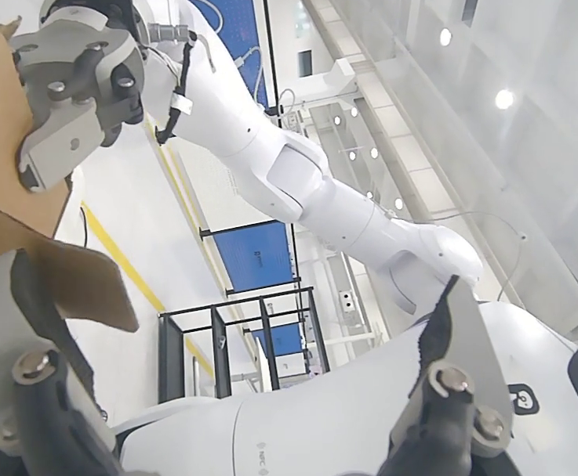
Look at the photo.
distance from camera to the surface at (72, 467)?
Roughly 6 centimeters.
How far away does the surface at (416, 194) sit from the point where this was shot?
I'd estimate 559 centimeters.
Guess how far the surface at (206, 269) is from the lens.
Somewhere near 457 centimeters.
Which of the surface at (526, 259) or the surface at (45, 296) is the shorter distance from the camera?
It's the surface at (45, 296).
